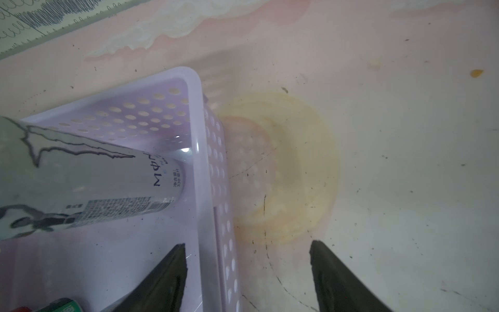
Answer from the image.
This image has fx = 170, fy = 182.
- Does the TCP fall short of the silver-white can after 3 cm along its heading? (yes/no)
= no
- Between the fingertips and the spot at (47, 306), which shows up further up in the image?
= the fingertips
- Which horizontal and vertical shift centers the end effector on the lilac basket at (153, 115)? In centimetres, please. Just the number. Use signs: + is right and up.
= (-9.3, 4.2)
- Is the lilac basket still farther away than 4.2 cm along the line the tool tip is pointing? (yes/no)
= yes
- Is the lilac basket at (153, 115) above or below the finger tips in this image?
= above
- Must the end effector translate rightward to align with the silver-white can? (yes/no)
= no
